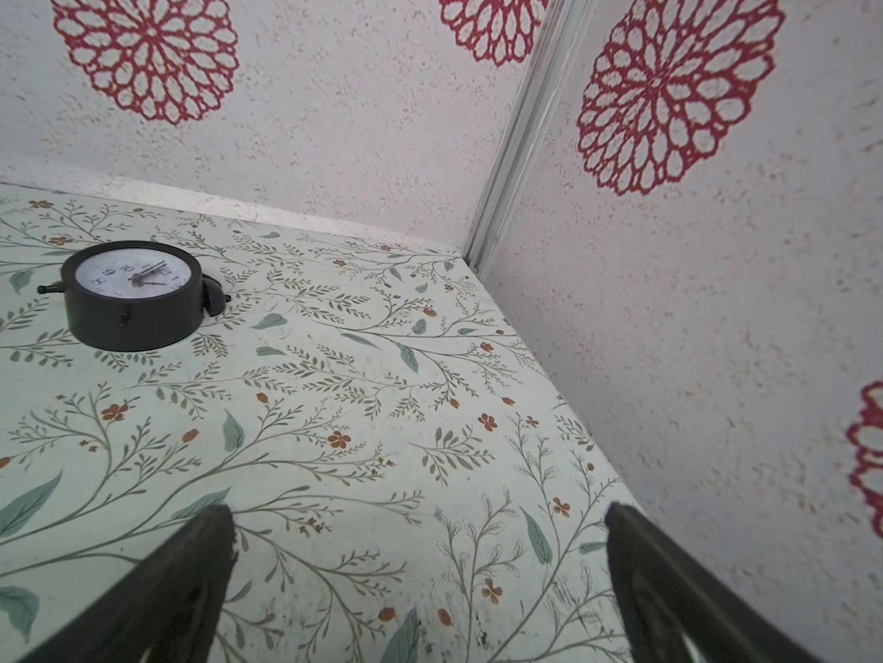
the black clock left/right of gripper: Left.
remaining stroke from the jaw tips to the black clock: 7.8 inches.
